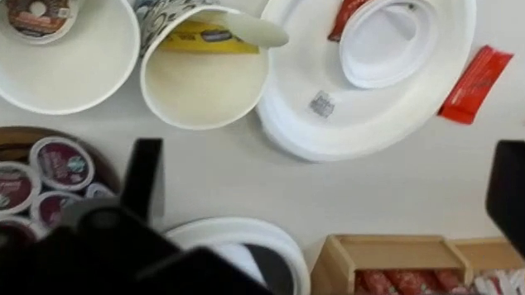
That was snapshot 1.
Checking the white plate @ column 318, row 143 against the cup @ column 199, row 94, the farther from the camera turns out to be the white plate.
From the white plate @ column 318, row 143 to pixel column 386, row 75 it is 0.09 m.
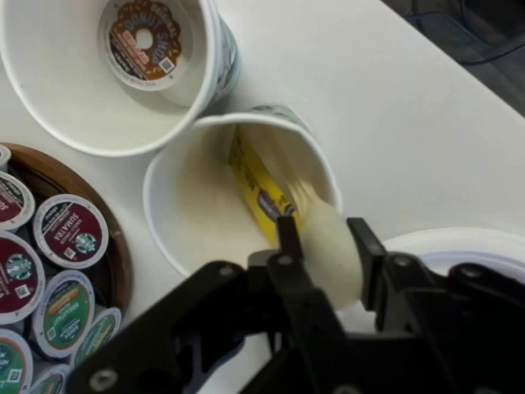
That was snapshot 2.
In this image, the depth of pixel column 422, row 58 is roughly 0.25 m.
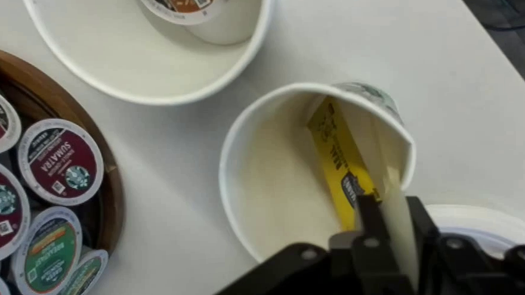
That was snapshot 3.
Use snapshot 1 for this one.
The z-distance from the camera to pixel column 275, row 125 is 0.55 m.
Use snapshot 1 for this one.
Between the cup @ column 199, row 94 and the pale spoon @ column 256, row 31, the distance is 0.07 m.
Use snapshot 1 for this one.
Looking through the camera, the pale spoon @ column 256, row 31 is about 0.37 m away.
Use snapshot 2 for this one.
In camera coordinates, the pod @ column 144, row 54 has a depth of 0.20 m.
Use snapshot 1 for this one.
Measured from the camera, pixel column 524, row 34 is 0.62 m away.
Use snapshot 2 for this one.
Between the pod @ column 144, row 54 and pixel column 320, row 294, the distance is 0.16 m.
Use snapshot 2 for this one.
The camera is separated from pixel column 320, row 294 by 0.10 m.
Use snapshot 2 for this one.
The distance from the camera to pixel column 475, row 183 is 0.26 m.
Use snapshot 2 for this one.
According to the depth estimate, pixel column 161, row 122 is 0.20 m from the camera.
